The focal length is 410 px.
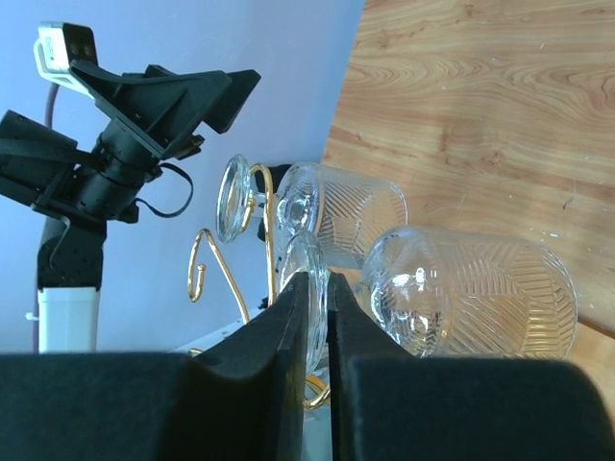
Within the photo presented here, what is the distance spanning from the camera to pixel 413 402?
3.1 cm

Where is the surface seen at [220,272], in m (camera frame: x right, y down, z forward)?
(-0.185, 0.090, 0.906)

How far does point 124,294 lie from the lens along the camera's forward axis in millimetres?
837

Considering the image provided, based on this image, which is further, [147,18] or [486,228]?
[147,18]

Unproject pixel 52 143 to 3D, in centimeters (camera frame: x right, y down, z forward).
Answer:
(-22.5, -7.7, 38.1)

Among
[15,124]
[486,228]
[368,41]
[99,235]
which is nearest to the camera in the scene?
[15,124]

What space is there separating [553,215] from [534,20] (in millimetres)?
235

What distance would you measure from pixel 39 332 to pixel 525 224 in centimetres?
54.0

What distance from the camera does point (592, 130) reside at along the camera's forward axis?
391 millimetres

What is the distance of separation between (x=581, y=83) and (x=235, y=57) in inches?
22.82

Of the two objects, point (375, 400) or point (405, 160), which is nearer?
point (375, 400)

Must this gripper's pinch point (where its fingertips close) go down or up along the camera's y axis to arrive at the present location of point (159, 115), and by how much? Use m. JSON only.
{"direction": "up", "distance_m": 0.113}

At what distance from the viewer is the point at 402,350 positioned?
8.0cm

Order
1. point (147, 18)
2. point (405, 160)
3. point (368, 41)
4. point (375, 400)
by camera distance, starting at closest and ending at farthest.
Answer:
point (375, 400), point (405, 160), point (147, 18), point (368, 41)

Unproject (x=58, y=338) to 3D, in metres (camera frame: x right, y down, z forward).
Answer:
(-0.268, 0.117, 0.463)

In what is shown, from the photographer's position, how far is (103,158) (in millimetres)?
402

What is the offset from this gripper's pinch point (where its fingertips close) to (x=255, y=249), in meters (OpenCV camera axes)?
(-0.118, 0.023, 0.776)

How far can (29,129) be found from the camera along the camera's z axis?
374 mm

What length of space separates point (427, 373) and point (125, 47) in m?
0.795

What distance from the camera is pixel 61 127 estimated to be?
2.292ft

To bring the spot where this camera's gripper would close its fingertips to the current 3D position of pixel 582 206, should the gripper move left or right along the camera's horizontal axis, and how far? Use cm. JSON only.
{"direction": "right", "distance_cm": 27.0}

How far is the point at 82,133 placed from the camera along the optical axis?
714 mm

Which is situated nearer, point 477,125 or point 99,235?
point 99,235

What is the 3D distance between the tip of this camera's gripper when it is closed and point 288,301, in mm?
38

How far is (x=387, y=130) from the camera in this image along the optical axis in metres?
0.673

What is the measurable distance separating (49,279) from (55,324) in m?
0.056

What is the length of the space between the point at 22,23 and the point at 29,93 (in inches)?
3.89
